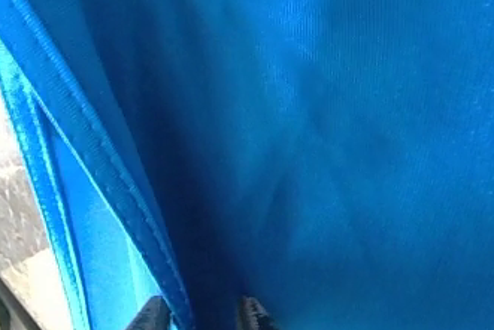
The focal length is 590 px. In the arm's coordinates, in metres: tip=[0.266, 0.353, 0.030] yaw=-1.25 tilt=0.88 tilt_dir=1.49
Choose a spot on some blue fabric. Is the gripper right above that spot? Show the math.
Blue fabric: pixel (373, 100)
Where the gripper would land: (203, 310)
Error right in the picture ≈ 0.033 m
Error up in the picture ≈ 0.062 m
Picture right, in the arm's axes = (cos(yaw), sin(yaw)) = (cos(-1.25), sin(-1.25)) = (0.315, -0.949)
Picture up, in the arm's axes = (-sin(yaw), cos(yaw)) = (0.949, 0.315)
Move = error right × picture right + error up × picture up = 0.033 × (0.315, -0.949) + 0.062 × (0.949, 0.315) = (0.069, -0.012) m
Goal = tip + move = (0.266, 0.353) + (0.069, -0.012) = (0.335, 0.341) m
Length of the move = √(0.069² + (-0.012)²) = 0.070 m
Lined up (within 0.02 m)? 0.070 ≥ 0.02, so no
